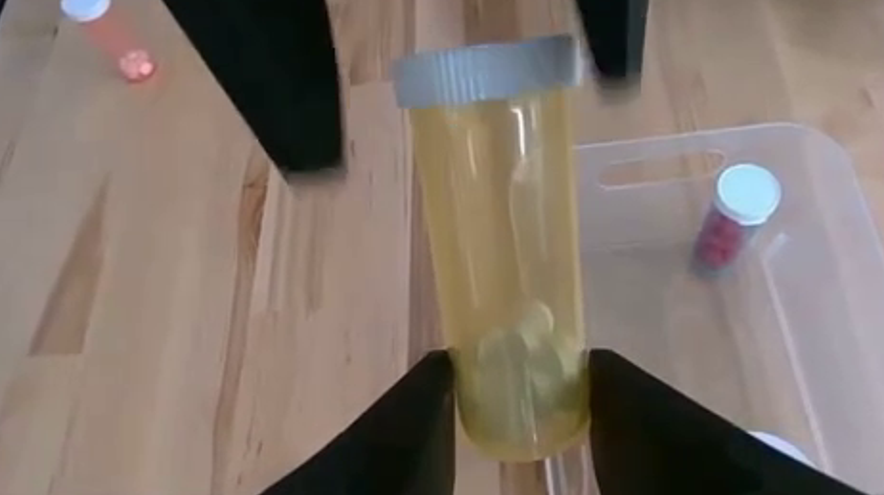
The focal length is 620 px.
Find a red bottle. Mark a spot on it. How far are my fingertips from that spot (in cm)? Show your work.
Where the fingertips would meet: at (530, 374), depth ≈ 10.9 cm
Red bottle: at (749, 186), depth ≈ 26.7 cm
Ahead = object depth − fingertip depth = 26.7 − 10.9 = 15.8 cm
Right of the fingertips ≈ 11.0 cm
Down from the fingertips ≈ -5.4 cm
Total distance = √(ahead² + right² + down²) = √(15.8² + 11.0² + (-5.4)²) = 20.0 cm
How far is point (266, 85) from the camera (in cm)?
7.9
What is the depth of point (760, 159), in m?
0.340
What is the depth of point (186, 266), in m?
0.348
